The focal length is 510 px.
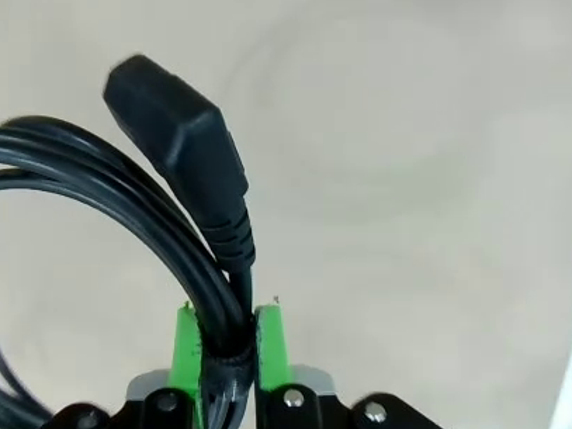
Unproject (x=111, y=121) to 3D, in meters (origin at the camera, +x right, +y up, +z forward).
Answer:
(-0.117, 0.063, 0.327)

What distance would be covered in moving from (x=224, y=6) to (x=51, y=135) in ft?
0.712

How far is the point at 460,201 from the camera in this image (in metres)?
0.354

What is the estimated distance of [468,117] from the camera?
0.332 m

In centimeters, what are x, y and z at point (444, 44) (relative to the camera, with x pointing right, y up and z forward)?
(10.7, 11.1, 31.5)

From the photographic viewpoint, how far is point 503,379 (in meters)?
0.412

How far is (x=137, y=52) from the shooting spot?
31.1 centimetres

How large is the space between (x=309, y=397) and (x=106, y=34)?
282 mm

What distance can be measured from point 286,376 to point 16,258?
325 mm

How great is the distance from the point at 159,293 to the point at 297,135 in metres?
0.157

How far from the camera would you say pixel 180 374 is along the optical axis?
0.114 metres

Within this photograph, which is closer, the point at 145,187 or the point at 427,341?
the point at 145,187

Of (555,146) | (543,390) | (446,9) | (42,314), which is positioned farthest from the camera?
(543,390)

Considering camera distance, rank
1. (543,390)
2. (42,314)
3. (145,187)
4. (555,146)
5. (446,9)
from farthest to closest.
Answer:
(543,390) > (42,314) > (555,146) > (446,9) > (145,187)

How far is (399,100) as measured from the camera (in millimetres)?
328

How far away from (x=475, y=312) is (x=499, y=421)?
5.31 inches

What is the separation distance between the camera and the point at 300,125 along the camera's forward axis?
332 mm

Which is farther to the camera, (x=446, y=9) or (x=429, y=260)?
(x=429, y=260)

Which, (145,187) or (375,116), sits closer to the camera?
(145,187)

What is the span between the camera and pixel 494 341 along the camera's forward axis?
0.397 meters

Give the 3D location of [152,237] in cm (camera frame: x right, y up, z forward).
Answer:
(-3.3, -0.6, 12.3)

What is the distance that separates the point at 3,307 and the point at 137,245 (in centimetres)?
14.1

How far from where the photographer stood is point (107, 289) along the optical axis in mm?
372
